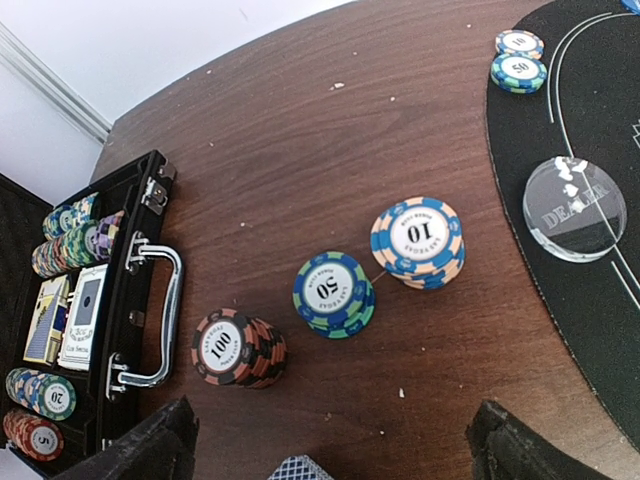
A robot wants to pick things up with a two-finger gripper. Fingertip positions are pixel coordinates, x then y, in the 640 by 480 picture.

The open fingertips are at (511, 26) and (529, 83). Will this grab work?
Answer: No

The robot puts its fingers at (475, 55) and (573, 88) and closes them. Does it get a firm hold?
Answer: Yes

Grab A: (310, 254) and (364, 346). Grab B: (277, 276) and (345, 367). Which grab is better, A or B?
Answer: A

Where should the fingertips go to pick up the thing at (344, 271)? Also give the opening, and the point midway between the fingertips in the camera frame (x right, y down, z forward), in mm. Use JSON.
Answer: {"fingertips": [[304, 254], [373, 345]], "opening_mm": 69, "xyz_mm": [3, 25, 179]}

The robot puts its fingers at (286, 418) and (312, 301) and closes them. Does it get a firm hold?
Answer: No

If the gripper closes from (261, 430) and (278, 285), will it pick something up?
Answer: Yes

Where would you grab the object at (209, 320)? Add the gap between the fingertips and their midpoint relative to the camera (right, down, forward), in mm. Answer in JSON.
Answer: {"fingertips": [[234, 405], [261, 302]], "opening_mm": 62, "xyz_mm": [-46, 58, 179]}

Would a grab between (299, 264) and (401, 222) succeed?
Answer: No

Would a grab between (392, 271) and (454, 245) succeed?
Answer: No

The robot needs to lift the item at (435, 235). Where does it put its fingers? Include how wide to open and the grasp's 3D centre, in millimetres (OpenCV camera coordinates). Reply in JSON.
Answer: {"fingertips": [[360, 268], [479, 232]], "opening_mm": 66, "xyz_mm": [47, 1, 170]}

